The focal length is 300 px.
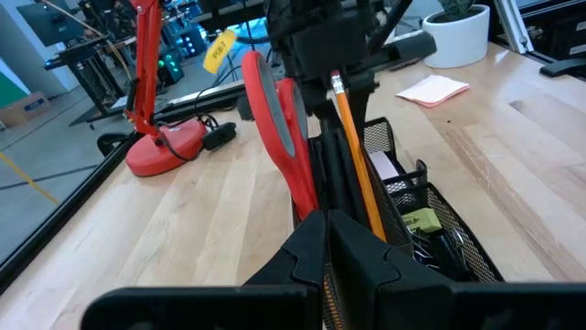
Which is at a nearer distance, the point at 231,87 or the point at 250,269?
the point at 250,269

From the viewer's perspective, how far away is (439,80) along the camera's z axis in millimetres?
463

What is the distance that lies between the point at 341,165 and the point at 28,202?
336.6cm

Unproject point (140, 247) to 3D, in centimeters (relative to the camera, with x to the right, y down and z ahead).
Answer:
(-17.9, 9.1, 34.1)

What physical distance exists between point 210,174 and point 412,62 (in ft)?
1.36

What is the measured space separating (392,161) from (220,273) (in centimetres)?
21.2

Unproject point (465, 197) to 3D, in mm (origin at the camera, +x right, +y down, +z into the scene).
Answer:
(154, 26, 267)

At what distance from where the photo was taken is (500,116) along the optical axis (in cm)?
34.7

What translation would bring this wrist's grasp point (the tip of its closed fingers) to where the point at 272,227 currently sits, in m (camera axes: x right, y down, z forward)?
(-0.034, 0.042, 0.197)

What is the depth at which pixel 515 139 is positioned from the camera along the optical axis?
309mm

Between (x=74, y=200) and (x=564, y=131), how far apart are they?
0.65m

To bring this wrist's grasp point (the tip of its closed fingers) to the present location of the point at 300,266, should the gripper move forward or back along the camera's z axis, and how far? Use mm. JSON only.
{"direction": "back", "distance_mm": 44}

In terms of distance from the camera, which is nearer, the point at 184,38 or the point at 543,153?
the point at 543,153

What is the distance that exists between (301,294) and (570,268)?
9.78 inches

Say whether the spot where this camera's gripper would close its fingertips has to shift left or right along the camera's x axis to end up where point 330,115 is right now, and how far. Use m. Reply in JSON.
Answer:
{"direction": "right", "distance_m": 0.023}

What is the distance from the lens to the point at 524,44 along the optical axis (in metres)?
0.46

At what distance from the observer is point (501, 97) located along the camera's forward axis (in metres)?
0.38

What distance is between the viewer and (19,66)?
4449mm

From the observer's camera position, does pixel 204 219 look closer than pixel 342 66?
No

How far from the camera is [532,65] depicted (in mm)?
422

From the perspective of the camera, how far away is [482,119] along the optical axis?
354mm

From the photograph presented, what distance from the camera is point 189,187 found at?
417mm

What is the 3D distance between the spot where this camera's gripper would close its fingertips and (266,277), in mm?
52

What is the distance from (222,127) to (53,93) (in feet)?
19.36

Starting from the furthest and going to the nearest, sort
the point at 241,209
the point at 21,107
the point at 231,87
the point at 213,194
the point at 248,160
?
the point at 21,107
the point at 231,87
the point at 248,160
the point at 213,194
the point at 241,209

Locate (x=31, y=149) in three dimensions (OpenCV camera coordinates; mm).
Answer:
(-3421, -241, 3805)

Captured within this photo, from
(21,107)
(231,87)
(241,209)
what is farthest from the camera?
(21,107)
